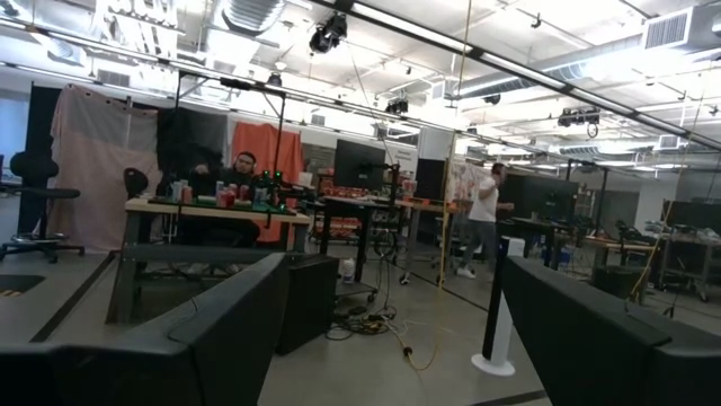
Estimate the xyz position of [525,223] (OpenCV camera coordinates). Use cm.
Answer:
(155.5, 16.8, 349.6)

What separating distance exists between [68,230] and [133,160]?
3.001 ft

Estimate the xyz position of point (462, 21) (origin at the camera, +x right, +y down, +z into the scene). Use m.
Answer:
(0.948, -1.769, 3.482)

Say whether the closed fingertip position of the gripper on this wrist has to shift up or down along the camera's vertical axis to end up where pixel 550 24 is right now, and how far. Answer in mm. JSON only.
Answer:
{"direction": "up", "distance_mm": 1781}

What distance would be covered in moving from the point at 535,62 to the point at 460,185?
151.6cm

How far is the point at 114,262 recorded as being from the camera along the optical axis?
11.195 feet

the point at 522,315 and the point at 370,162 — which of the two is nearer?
the point at 522,315

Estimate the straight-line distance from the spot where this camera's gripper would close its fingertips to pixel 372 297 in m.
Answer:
3.11

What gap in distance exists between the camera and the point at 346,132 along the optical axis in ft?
16.19

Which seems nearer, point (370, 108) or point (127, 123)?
point (127, 123)

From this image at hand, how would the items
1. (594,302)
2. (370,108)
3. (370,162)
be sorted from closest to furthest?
(594,302), (370,162), (370,108)

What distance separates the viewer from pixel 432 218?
3.98m

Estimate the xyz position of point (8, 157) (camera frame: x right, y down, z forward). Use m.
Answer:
(-3.584, -0.494, 3.646)

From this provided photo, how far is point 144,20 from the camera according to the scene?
3336 millimetres

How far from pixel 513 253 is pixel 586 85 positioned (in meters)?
3.07

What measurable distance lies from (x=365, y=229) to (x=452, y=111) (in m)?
2.59

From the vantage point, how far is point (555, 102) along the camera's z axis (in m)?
5.11

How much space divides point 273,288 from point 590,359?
2.79 inches

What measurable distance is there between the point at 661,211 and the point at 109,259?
6.53 m

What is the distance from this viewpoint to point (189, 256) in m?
1.90

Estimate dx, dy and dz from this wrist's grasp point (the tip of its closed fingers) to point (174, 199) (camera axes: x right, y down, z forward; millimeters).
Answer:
(-1104, -61, 1984)

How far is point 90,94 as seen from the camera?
138.66 inches

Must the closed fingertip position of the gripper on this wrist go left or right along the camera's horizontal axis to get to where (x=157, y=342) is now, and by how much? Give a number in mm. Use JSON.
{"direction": "left", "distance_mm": 43}

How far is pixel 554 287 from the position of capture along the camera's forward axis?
0.274ft

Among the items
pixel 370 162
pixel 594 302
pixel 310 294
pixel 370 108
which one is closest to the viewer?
pixel 594 302

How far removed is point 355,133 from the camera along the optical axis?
196.31 inches
